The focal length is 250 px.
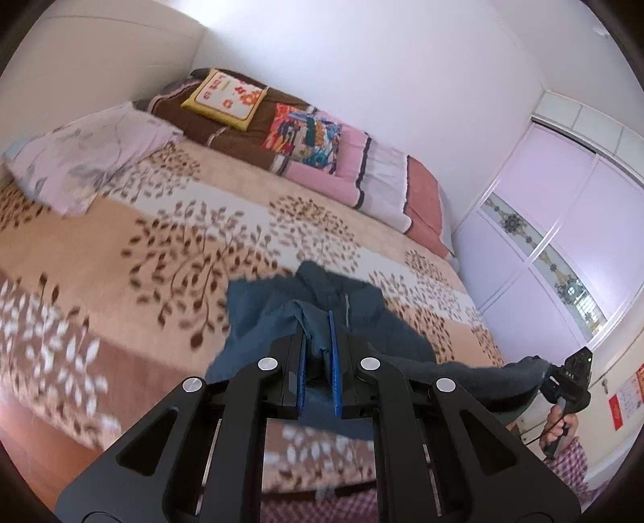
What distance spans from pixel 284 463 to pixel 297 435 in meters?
0.056

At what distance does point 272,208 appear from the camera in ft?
2.634

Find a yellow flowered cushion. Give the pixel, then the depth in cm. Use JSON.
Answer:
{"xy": [223, 98], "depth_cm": 94.6}

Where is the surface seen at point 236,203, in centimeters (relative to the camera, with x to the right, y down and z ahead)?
(-24.8, -16.3, 71.1)

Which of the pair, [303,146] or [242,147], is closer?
[242,147]

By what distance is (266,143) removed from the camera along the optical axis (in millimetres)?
1031

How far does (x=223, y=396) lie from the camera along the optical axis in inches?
2.65

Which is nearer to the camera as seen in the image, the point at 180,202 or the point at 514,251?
the point at 180,202

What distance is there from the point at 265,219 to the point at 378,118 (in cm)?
128.2

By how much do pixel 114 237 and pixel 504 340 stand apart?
220.5 centimetres

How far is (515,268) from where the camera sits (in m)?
1.485

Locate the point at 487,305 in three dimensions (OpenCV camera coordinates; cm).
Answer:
(138.7, 40.0, 163.7)

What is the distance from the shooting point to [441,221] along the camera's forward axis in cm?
156.7

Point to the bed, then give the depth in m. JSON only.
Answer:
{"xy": [120, 257], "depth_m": 0.368}

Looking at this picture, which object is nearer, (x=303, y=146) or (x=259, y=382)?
(x=259, y=382)

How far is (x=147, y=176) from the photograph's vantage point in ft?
1.894

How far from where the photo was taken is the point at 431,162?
172.1cm

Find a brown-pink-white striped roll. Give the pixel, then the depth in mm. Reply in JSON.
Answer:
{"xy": [374, 177], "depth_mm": 1322}

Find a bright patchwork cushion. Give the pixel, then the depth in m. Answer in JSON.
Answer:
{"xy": [306, 134], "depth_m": 1.102}

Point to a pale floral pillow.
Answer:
(88, 161)

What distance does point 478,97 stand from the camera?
1362mm

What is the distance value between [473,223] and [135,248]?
8.179 ft
